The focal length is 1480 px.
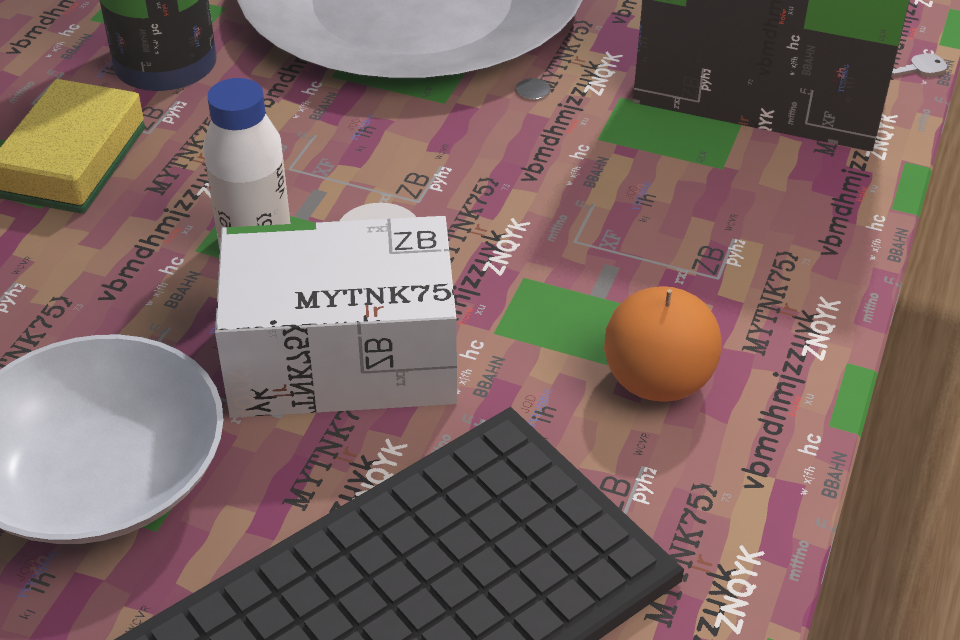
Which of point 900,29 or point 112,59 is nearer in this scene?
point 900,29

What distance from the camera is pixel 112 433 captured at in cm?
76.3

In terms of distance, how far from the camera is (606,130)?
953mm

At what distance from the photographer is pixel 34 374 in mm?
766

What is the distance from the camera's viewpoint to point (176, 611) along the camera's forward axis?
674 millimetres

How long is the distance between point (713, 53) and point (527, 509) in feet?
1.176

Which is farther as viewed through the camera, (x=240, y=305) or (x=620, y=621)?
(x=240, y=305)

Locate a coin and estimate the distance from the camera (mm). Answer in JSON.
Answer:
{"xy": [533, 89], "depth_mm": 981}

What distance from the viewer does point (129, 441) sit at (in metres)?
0.759

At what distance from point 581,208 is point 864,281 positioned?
17.3cm

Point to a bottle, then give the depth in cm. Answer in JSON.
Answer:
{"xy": [243, 158], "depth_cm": 80.5}

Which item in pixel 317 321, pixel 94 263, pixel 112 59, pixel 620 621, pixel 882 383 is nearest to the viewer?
pixel 620 621

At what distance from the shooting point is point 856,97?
3.000 feet

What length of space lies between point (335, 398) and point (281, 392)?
28 millimetres

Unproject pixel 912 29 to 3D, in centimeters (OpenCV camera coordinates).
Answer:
(30.4, -20.4, 103.7)

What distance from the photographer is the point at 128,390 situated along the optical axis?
30.53 inches

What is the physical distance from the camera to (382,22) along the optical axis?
1034 millimetres

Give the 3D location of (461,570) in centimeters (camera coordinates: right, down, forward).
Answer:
(-0.9, 11.7, 69.1)

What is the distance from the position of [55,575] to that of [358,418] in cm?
17.1
